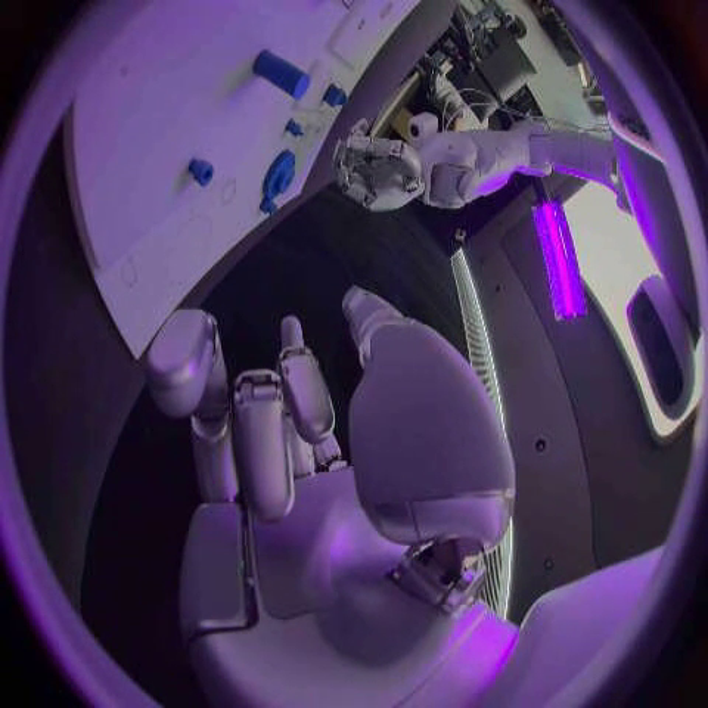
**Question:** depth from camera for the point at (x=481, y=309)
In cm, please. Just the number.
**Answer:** 208.9

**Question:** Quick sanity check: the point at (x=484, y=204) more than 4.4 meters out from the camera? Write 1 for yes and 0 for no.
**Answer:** 0

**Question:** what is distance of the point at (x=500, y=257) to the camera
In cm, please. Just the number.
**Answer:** 200.4

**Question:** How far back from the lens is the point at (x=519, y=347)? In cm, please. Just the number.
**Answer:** 153.1

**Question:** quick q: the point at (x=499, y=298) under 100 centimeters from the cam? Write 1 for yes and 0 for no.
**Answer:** 0

